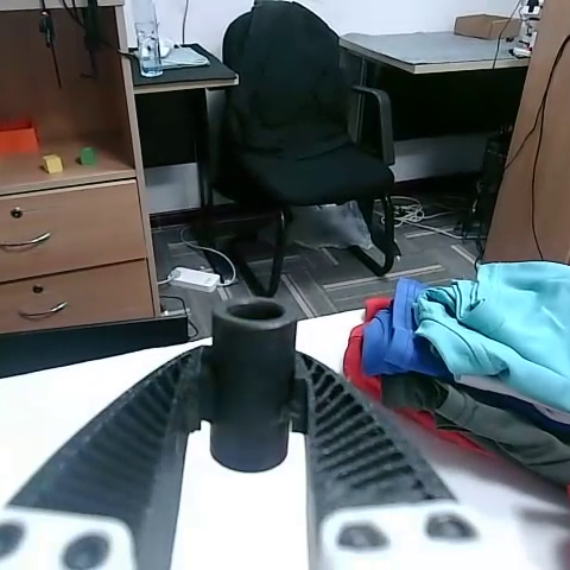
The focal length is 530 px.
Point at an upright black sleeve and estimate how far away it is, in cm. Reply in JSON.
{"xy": [253, 386], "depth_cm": 12.2}
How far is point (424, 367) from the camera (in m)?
0.38
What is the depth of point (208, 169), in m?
2.00
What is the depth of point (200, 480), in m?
0.37
